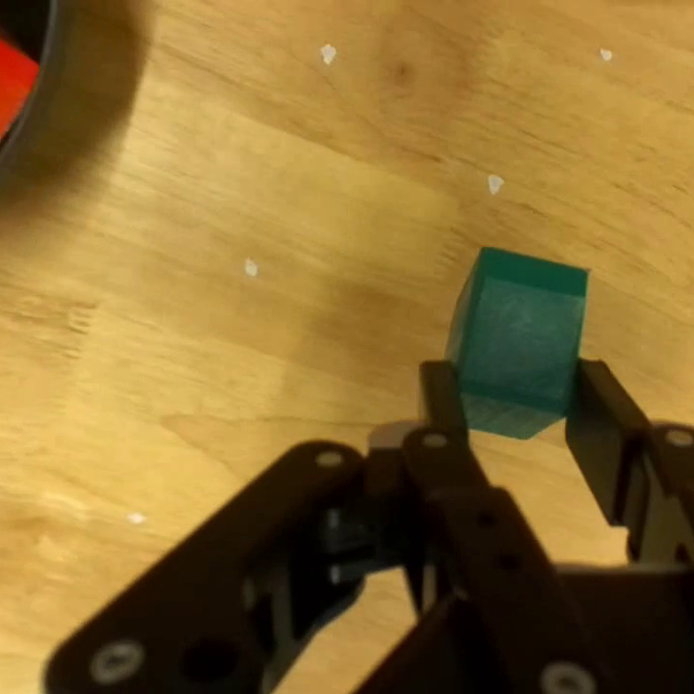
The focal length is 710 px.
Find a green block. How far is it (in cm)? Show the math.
Pixel: (516, 329)
Edges: (495, 433), (534, 257)
Size in pixels = √((534 − 495)² + (433 − 257)²) = 180 px
Physical size ≈ 4.4 cm
Depth = focal length × physical size ÷ size in pixels = 710 × 4.4 ÷ 180 = 17.4 cm
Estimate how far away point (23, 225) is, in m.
0.24
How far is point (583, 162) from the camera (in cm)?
25.9
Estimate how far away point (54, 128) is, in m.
0.23
